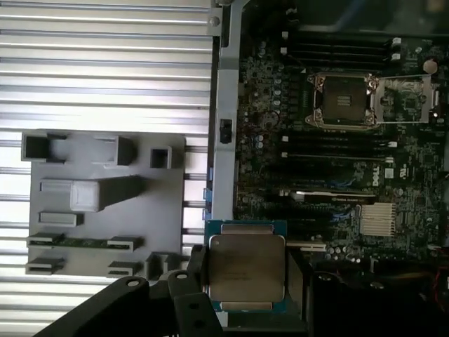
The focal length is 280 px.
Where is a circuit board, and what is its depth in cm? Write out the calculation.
Pixel: (342, 123)
Edges: (339, 260), (347, 37)
Apparent size = √((347 - 339)² + (260 - 37)²) = 223 px
True size ≈ 30.4 cm
Distance = focal length × true size / apparent size = 280 × 30.4 / 223 = 38.2 cm
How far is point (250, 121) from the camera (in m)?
0.37
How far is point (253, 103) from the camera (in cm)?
37.4
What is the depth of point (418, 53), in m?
0.38
